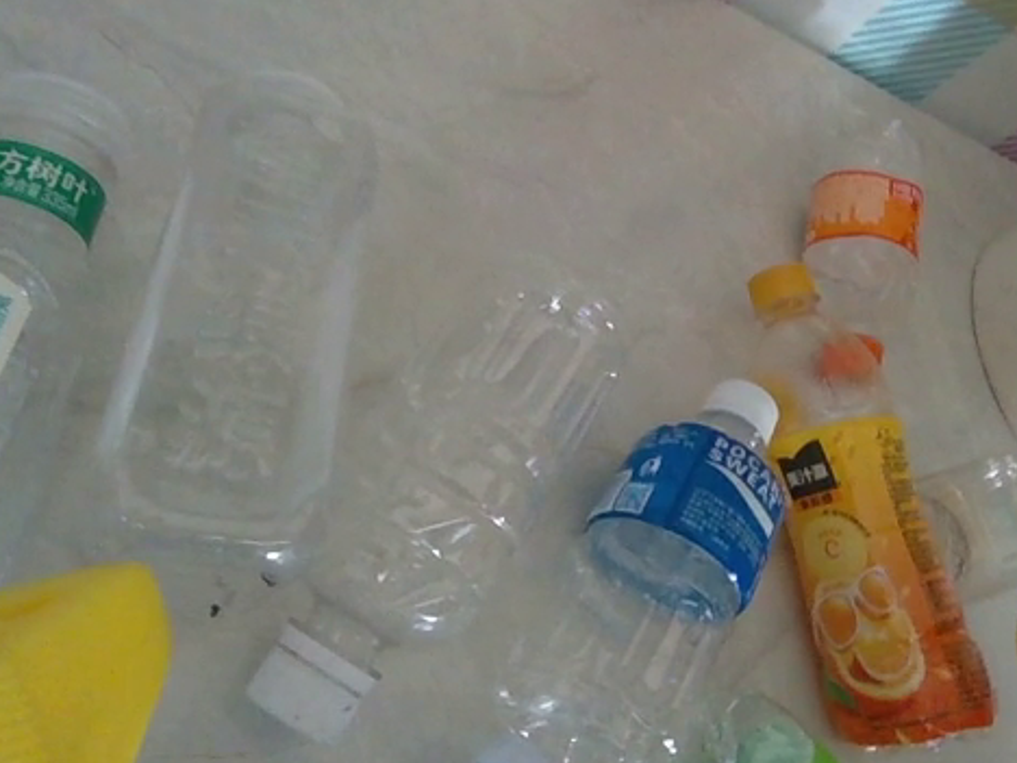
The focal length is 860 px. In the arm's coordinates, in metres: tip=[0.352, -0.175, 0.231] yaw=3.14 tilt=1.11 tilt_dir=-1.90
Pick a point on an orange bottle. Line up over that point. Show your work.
Orange bottle: pixel (905, 672)
Going straight down, the gripper lands at: (200, 736)
Error right in the image ≈ 0.234 m
Error up in the image ≈ 0.023 m
Image right, in the arm's axes = (cos(yaw), sin(yaw)) = (cos(3.14), sin(3.14)) = (-1.000, 0.002)
Image up, in the arm's axes = (-sin(yaw), cos(yaw)) = (-0.002, -1.000)
Move = error right · image right + error up · image up = 0.234 · (-1.000, 0.002) + 0.023 · (-0.002, -1.000) = (-0.234, -0.023) m
Target = tip + move = (0.352, -0.175) + (-0.234, -0.023) = (0.118, -0.198) m
Length of the move = √((-0.234)² + (-0.023)²) = 0.235 m
Lined up before moving (within 0.02 m)? 0.235 ≥ 0.02, so no
